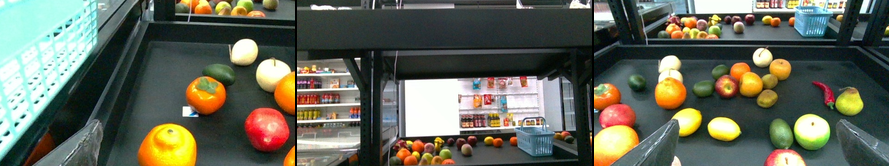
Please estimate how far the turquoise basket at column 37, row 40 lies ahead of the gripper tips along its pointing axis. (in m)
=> 0.173 m.
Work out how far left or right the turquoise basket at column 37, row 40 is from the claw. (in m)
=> Left: 0.160 m.
